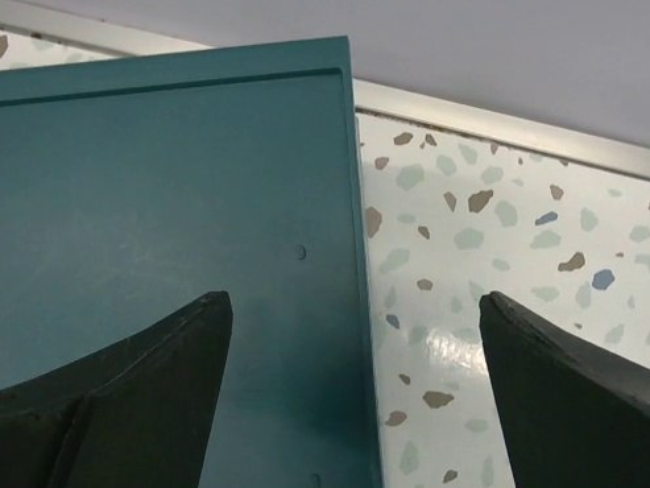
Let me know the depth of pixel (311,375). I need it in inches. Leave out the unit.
7.2
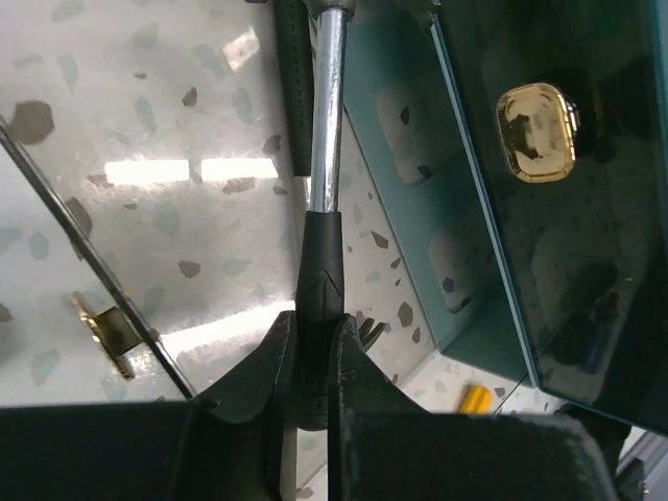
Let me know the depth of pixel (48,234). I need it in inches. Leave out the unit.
6.7
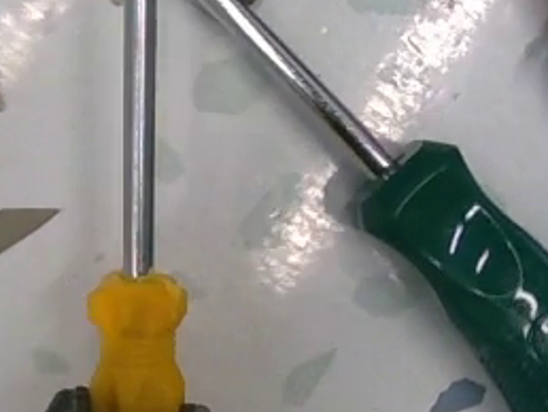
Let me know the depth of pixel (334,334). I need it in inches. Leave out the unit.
6.7
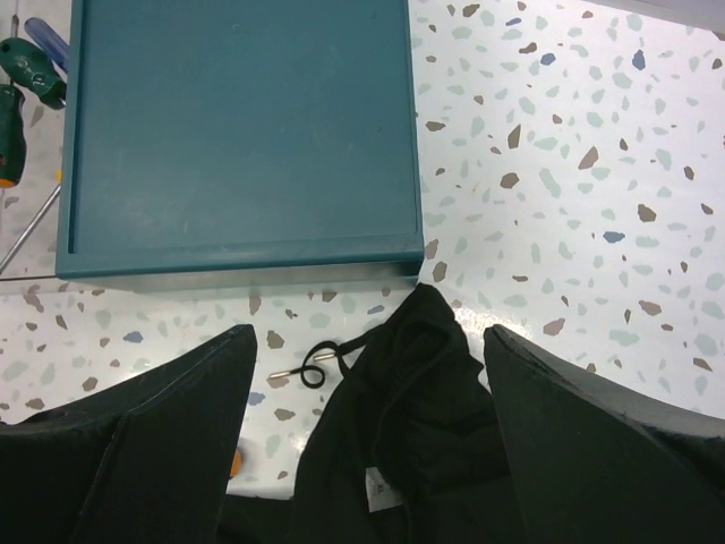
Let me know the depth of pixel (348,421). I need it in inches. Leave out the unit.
14.6
